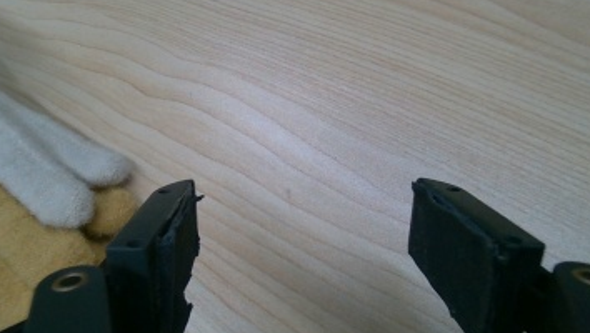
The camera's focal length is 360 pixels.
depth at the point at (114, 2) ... 225 millimetres
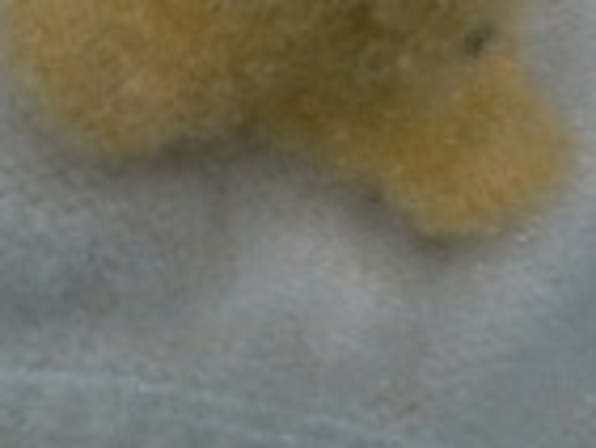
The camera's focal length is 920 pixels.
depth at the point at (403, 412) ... 75 millimetres
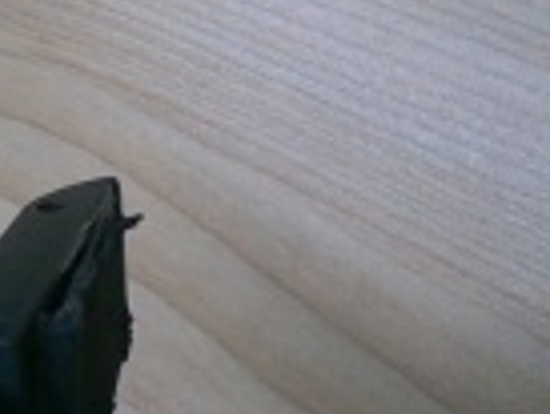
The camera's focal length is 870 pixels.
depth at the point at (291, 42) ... 152 millimetres
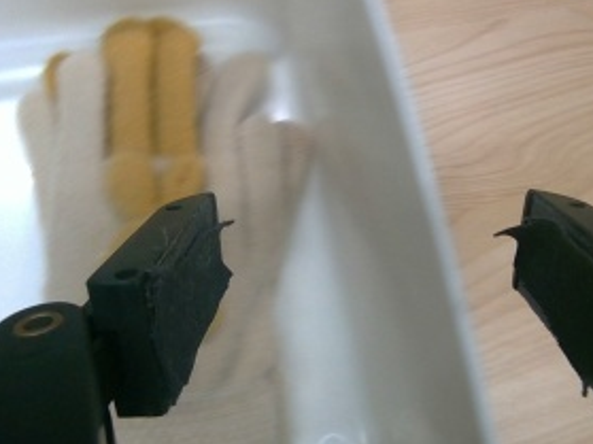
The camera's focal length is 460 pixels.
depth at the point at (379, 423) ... 201 millimetres
